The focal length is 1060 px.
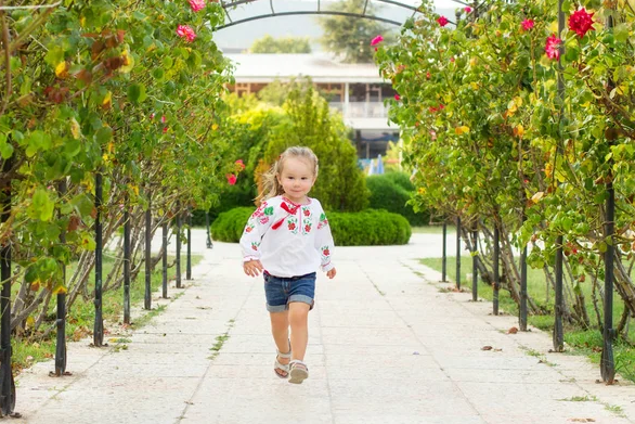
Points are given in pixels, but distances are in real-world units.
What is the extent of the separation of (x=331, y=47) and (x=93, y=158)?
63250 millimetres

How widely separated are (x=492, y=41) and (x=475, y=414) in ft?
12.1

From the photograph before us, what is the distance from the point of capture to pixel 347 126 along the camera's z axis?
164 ft

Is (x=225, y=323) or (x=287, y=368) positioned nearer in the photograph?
(x=287, y=368)

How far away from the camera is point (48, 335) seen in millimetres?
7755

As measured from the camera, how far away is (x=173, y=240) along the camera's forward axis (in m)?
25.2

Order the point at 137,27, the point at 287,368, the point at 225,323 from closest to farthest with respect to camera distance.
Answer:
1. the point at 137,27
2. the point at 287,368
3. the point at 225,323

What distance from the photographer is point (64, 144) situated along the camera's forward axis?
3503 mm

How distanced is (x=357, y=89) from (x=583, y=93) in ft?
182

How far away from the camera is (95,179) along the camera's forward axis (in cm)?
649

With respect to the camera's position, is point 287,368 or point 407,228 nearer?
point 287,368

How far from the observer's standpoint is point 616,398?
5.45 meters

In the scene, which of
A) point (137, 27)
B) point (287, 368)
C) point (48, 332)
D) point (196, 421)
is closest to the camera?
point (137, 27)

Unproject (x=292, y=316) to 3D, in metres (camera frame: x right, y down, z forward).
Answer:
(-0.14, 0.57, 5.85)

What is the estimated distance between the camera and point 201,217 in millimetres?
30957

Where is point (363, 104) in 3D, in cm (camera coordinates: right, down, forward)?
(249, -580, 5731)

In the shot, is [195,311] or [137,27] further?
[195,311]

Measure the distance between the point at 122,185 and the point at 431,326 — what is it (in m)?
2.96

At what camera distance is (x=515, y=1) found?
7.96 metres

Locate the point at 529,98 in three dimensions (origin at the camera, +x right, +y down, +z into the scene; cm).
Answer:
(145, -78, 727)

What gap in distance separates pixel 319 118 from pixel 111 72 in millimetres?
19041

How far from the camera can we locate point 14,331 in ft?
24.9

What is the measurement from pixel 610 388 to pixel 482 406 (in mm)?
906
